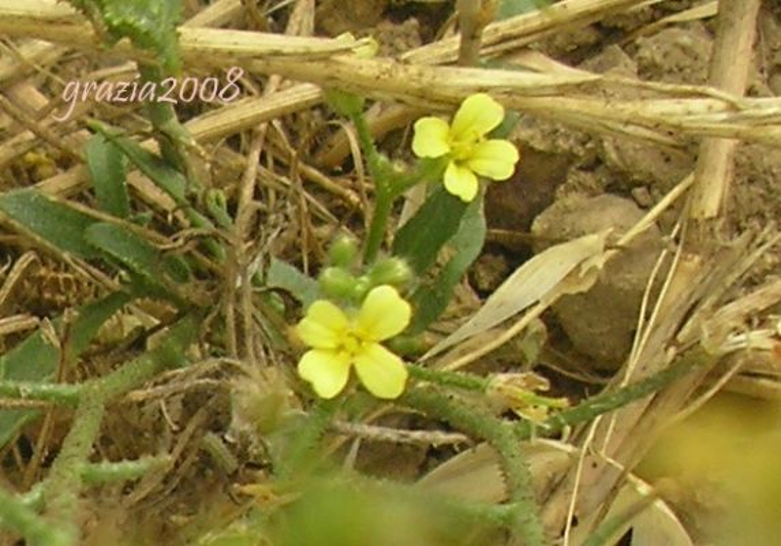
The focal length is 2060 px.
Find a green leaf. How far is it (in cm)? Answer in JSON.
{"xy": [161, 179], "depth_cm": 24.7}
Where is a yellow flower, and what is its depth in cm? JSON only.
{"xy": [355, 344], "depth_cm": 22.1}
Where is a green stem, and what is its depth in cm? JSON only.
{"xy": [380, 187], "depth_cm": 23.9}
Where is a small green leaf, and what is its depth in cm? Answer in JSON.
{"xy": [451, 270], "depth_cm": 24.9}
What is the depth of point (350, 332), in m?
0.222
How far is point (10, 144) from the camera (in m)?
0.269
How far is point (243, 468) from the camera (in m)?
0.237
